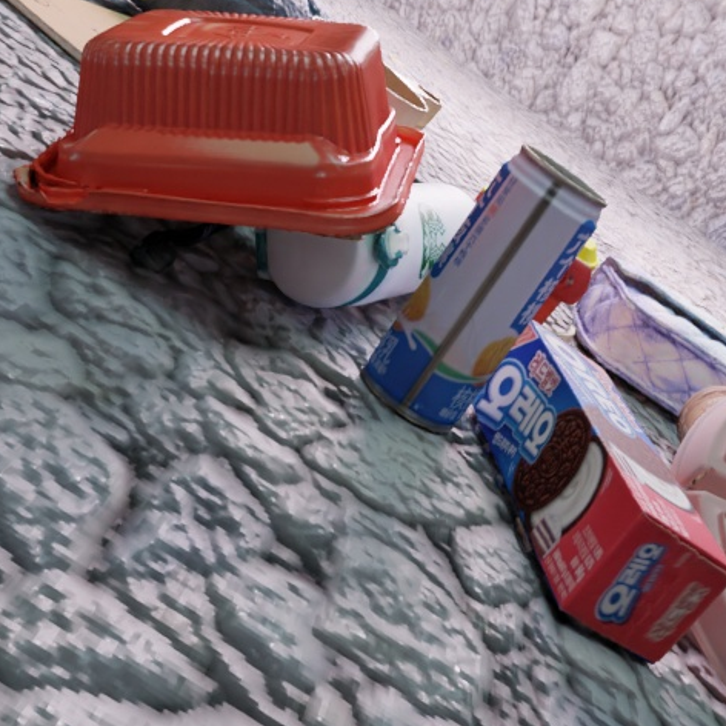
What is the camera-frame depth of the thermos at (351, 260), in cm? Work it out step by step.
Edges: (257, 266), (474, 201)
True size across the view ≈ 12.6 cm
Apparent size = √((474 - 257)² + (266 - 201)²) = 227 px
Focal length ≈ 1410 px
Distance = focal length × true size / apparent size = 1410 × 12.6 / 227 = 78.3 cm
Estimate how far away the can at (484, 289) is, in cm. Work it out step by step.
Edges: (568, 170), (398, 413)
True size across the view ≈ 14.0 cm
Apparent size = √((568 - 398)² + (413 - 170)²) = 297 px
Distance = focal length × true size / apparent size = 1410 × 14.0 / 297 = 66.5 cm
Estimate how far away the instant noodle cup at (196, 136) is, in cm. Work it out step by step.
Edges: (19, 167), (404, 206)
True size across the view ≈ 17.7 cm
Apparent size = √((404 - 19)² + (206 - 167)²) = 387 px
Distance = focal length × true size / apparent size = 1410 × 17.7 / 387 = 64.5 cm
